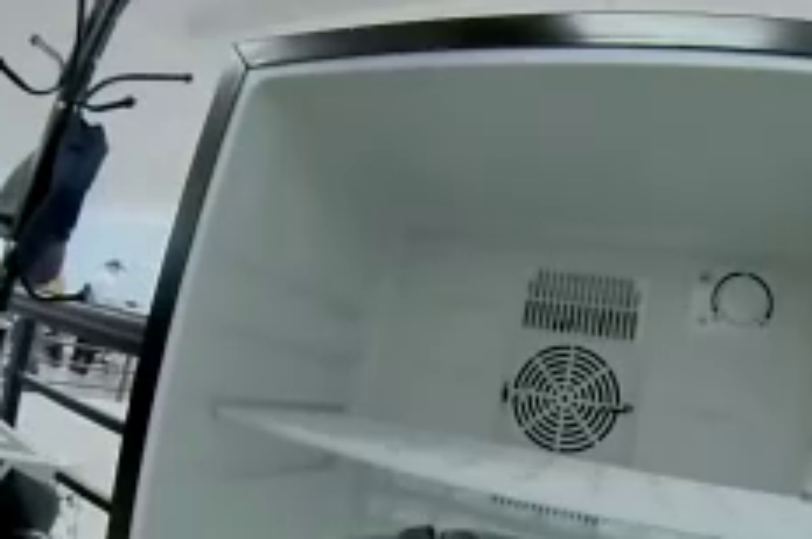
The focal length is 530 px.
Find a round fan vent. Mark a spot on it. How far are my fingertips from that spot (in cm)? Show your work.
Where the fingertips would meet: at (393, 513), depth ≈ 10.7 cm
Round fan vent: at (561, 397), depth ≈ 41.0 cm
Ahead = object depth − fingertip depth = 41.0 − 10.7 = 30.3 cm
Right of the fingertips ≈ 11.5 cm
Down from the fingertips ≈ 5.4 cm
Distance = √(ahead² + right² + down²) = √(30.3² + 11.5² + 5.4²) = 32.9 cm
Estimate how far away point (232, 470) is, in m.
0.370
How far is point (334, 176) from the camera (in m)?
0.436
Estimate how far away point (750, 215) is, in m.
0.348
